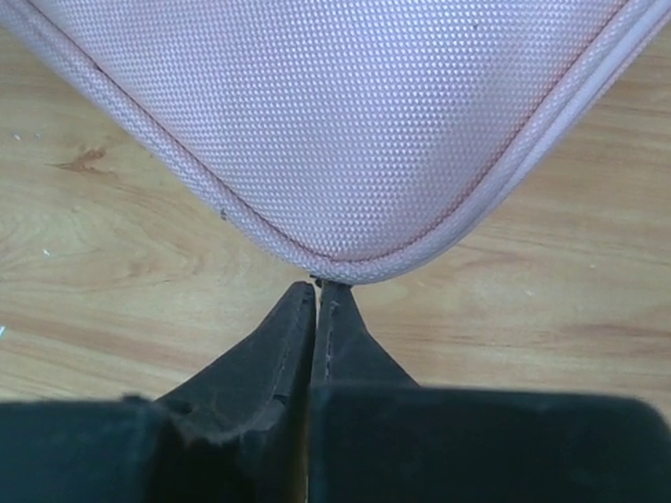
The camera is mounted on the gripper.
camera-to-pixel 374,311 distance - 239 mm
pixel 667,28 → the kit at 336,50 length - 158 mm
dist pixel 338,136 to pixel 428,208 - 25 mm
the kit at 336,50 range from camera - 130 mm
